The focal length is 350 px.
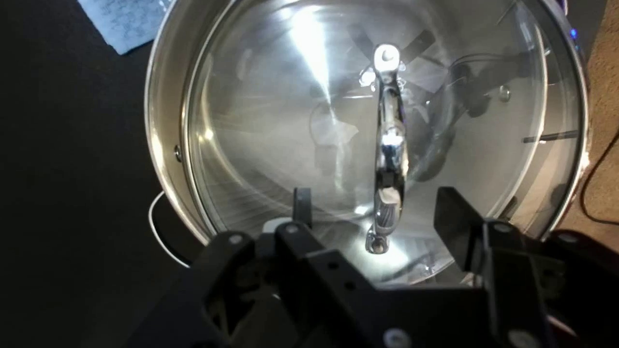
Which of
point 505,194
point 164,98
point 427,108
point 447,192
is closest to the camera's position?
point 447,192

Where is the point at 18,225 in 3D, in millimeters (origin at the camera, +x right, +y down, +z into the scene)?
(-283, 48, 342)

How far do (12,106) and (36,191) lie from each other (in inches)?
3.14

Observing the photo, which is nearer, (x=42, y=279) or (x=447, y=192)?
(x=447, y=192)

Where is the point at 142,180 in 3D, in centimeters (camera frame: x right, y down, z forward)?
(-16.0, 0.5, 33.5)

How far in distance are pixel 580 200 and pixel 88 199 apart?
1515 millimetres

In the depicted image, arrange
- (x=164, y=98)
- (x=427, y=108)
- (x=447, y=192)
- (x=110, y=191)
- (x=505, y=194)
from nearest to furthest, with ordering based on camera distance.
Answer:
(x=447, y=192) → (x=164, y=98) → (x=505, y=194) → (x=427, y=108) → (x=110, y=191)

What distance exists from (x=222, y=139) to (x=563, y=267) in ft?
0.823

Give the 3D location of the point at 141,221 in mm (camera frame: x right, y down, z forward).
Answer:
(-167, 46, 350)

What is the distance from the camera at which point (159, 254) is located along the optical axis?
36.4cm

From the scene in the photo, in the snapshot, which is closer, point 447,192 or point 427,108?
point 447,192

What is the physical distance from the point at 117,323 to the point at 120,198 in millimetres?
154

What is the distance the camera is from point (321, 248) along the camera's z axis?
0.110 m

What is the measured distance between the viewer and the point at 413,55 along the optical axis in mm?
296

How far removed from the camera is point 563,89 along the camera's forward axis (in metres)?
0.215

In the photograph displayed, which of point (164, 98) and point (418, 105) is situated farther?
point (418, 105)

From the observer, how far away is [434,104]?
30.1 cm

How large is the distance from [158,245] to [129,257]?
0.034m

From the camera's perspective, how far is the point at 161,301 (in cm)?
8.8

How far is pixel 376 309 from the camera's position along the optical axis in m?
0.077

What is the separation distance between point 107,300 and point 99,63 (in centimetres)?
24.5

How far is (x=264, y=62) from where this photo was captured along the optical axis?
0.966ft

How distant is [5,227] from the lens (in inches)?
13.45
